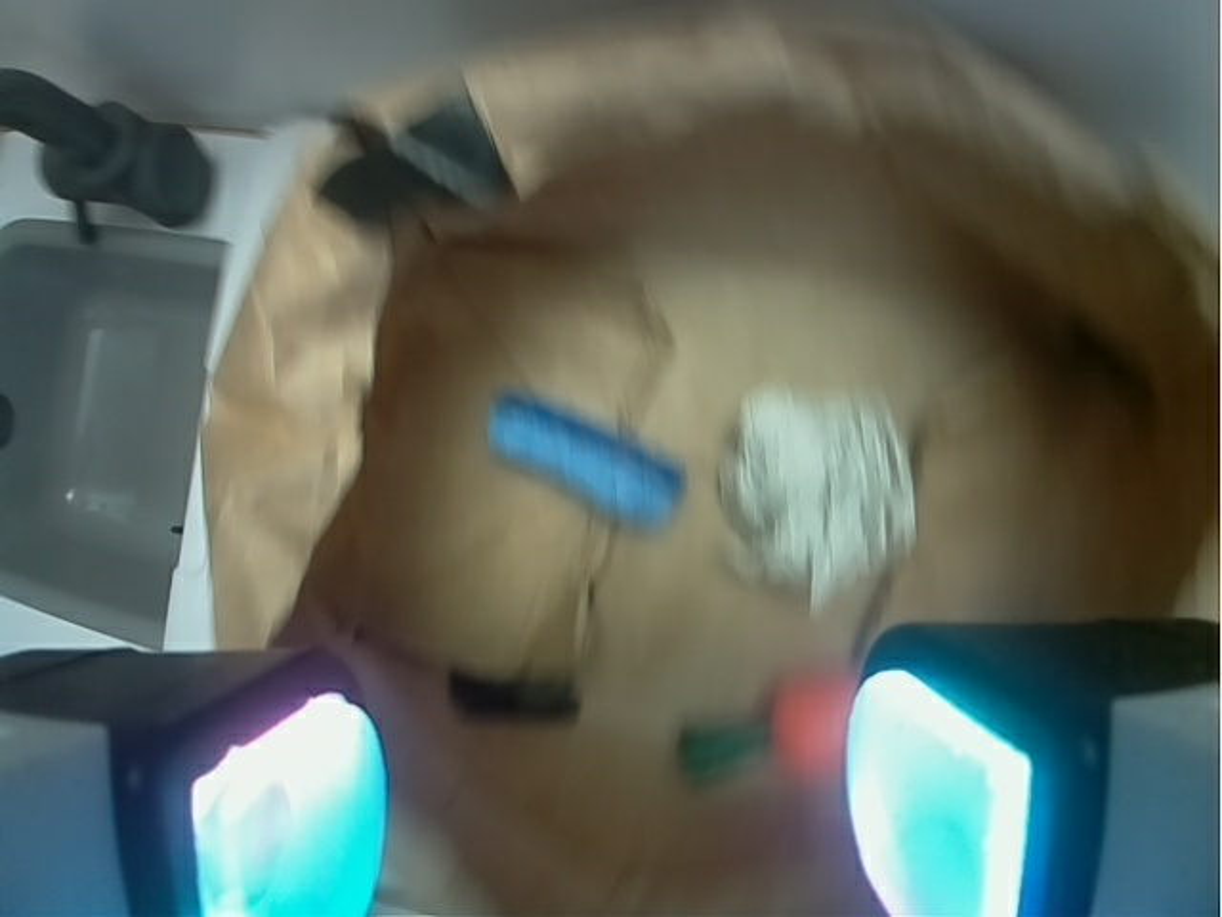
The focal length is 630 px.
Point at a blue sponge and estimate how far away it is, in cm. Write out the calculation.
Location: (634, 486)
Endpoints: (491, 414), (677, 507)
Apparent size = √((677 − 491)² + (507 − 414)²) = 208 px
Real size ≈ 6.8 cm
Distance from the camera = focal length × real size / apparent size = 630 × 6.8 / 208 = 20.6 cm
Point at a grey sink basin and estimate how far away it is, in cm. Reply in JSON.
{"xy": [104, 323], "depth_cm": 33.2}
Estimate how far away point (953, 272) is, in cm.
21.0
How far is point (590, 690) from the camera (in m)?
0.230
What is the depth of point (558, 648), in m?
0.231
